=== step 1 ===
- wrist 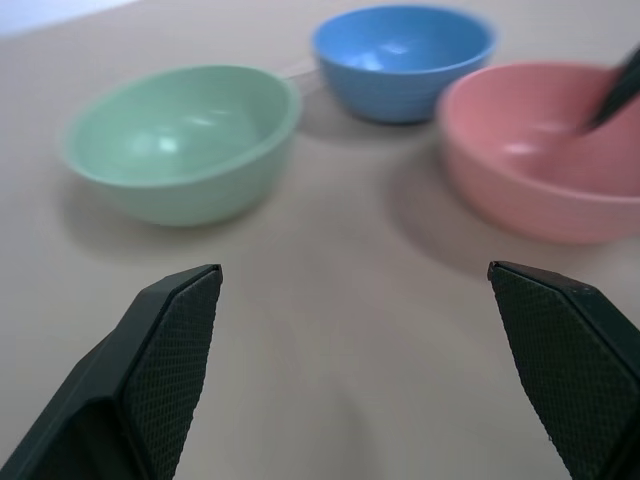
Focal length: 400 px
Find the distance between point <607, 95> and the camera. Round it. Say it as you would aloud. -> twenty-three centimetres
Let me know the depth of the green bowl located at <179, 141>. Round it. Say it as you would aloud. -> twenty-nine centimetres
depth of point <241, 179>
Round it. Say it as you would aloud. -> twenty-one centimetres
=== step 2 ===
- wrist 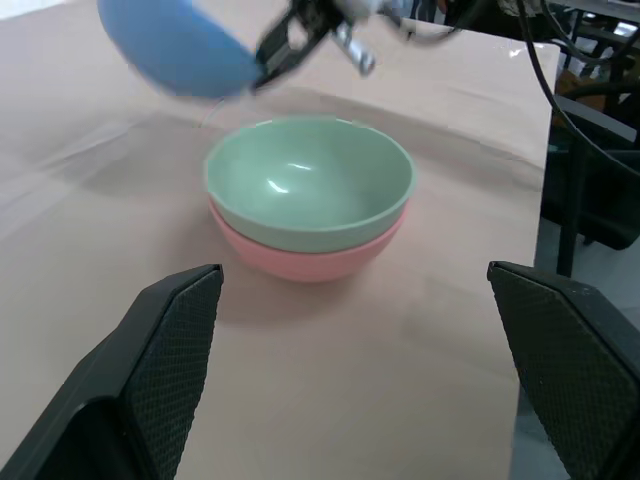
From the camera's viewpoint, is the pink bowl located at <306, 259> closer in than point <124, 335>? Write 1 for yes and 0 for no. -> 0
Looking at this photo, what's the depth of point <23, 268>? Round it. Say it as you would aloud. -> twenty-seven centimetres
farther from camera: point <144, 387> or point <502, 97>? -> point <502, 97>
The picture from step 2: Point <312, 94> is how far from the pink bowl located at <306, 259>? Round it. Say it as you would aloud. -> thirty centimetres
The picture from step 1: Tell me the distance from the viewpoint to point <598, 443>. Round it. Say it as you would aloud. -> six centimetres
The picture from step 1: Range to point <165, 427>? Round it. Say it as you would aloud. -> seven centimetres
